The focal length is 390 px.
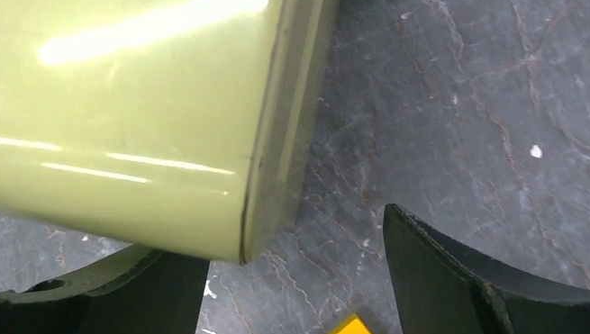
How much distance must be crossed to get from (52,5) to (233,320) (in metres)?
0.176

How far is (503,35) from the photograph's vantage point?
9.15 inches

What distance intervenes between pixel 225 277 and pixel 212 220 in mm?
150

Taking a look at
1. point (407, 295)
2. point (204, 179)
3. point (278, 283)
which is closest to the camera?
point (204, 179)

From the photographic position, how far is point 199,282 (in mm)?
127

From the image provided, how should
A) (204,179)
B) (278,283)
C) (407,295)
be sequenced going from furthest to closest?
(278,283)
(407,295)
(204,179)

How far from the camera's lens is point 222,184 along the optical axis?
0.076 meters

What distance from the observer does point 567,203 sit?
8.54 inches

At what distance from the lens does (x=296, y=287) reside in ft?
0.704

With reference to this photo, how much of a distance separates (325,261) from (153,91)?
16.0 cm

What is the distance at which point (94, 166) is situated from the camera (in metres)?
0.079

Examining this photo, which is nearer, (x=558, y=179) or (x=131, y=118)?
(x=131, y=118)

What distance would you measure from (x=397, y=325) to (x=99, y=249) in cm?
17.1

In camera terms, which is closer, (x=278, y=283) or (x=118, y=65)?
(x=118, y=65)

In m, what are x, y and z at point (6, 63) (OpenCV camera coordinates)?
(-0.062, -0.022, 0.084)

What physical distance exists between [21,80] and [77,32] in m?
0.016

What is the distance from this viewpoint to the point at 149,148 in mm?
78

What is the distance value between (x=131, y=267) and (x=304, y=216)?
0.141 m

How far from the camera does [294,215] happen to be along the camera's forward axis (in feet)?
0.704

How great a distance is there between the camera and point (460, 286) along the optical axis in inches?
3.03

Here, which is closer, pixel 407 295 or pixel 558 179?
pixel 407 295

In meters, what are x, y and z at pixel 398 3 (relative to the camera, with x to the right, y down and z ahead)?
(0.064, -0.100, 0.237)

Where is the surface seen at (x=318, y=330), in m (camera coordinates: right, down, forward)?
(0.013, 0.089, 0.211)
